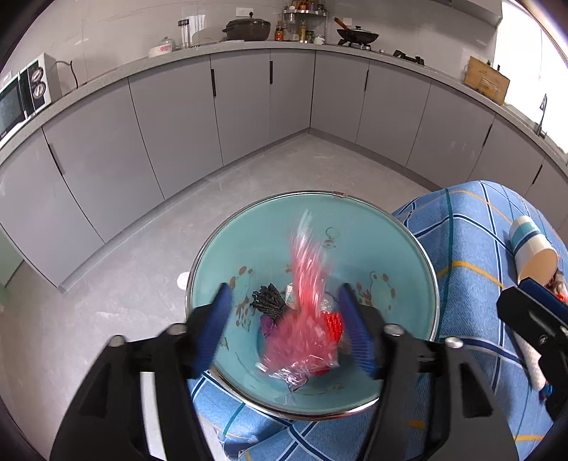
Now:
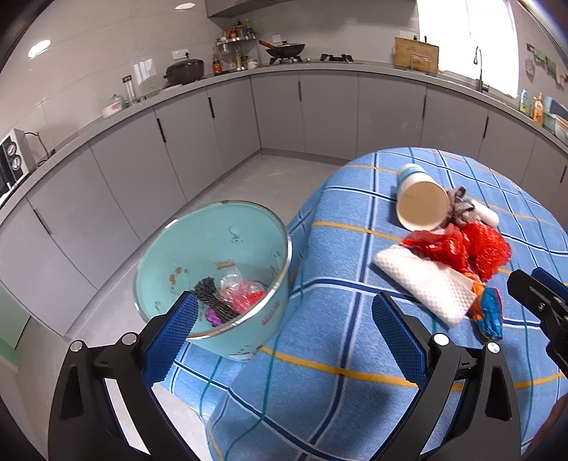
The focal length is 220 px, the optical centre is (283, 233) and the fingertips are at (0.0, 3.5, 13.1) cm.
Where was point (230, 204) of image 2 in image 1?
[344, 199]
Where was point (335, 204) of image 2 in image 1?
[472, 242]
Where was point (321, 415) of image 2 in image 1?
out of view
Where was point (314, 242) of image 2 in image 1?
[462, 288]
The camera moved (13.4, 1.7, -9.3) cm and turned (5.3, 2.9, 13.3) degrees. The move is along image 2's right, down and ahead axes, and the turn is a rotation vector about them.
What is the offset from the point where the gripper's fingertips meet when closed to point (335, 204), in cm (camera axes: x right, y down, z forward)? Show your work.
Match in image 1: (472, 242)
Lens distortion: too large to triangulate
Estimated depth ≈ 28.3 cm
Right of the camera = (x − centre x) × depth ÷ focal length = (335 − 283) × 28.3 ÷ 220 = 6.7 cm
Down from the camera = (y − centre y) × depth ÷ focal length = (204 − 233) × 28.3 ÷ 220 = -3.7 cm
Offset = (right, down, depth) − fingertips = (6.7, -3.7, 28.3) − (0.0, 3.5, 13.1) = (6.7, -7.2, 15.2) cm
Is that point where the fingertips would close? no
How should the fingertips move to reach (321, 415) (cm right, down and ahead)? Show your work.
Match in image 1: out of view, so can't triangulate
Estimated depth ≈ 13.6 cm
Right of the camera ≈ 3.2 cm
Down from the camera ≈ 15.3 cm
Offset = (right, down, depth) − fingertips = (3.2, 15.3, 13.6) − (0.0, 3.5, 13.1) = (3.2, 11.8, 0.5) cm
Is that point where the fingertips would close? no
